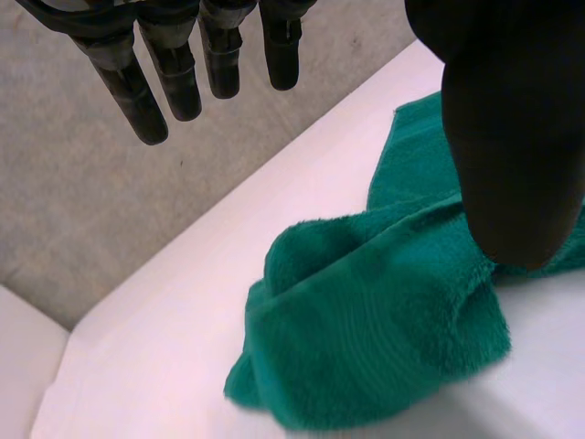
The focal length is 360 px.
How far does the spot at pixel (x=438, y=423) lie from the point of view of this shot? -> 18.7 centimeters
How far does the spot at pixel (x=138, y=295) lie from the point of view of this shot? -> 57.3 centimeters
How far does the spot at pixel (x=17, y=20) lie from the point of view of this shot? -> 50.1 centimeters
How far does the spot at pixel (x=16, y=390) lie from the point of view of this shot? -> 46.4 centimeters
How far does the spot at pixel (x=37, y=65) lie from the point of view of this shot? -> 52.5 centimeters
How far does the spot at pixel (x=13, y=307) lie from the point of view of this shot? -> 56.5 centimeters
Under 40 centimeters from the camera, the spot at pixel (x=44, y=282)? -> no
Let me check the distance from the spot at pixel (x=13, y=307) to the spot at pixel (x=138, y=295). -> 19.8 centimeters
